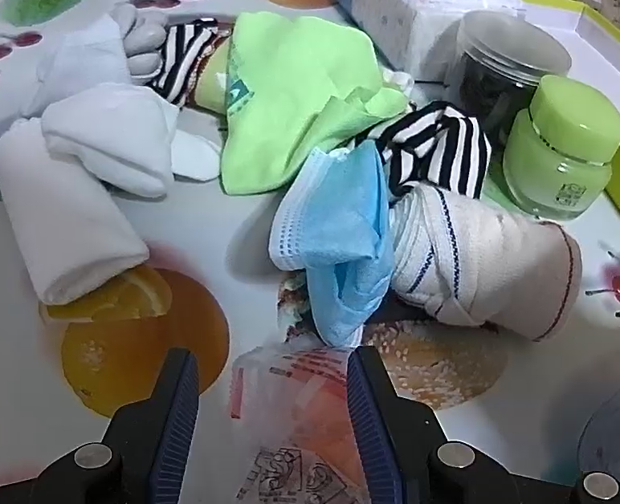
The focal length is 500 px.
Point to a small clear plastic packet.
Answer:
[312, 458]

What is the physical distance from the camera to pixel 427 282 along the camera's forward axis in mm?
175

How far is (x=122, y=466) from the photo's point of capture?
7.5 centimetres

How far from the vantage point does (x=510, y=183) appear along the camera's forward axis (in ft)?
0.798

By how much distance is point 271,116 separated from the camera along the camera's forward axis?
222mm

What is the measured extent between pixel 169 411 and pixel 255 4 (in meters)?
0.348

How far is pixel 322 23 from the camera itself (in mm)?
233

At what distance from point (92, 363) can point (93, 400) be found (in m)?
0.015

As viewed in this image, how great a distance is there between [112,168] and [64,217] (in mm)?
28

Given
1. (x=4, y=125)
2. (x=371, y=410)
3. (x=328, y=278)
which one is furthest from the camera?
(x=4, y=125)

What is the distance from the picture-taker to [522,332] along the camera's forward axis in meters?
0.182

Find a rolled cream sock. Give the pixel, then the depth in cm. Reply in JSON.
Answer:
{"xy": [496, 266], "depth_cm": 16.7}

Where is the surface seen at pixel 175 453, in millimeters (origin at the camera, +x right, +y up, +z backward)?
(-26, -40, -90)

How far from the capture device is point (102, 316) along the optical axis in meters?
0.178

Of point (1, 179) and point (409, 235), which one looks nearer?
point (409, 235)

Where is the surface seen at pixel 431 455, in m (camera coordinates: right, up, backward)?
(0.022, -0.036, -0.080)

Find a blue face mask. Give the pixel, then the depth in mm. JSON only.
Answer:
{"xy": [336, 217], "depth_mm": 151}

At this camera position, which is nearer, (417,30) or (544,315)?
(544,315)

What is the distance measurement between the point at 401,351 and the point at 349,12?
0.269 m

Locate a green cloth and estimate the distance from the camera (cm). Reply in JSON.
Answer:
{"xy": [295, 89], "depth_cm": 22.3}

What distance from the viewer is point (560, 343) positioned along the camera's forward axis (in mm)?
196
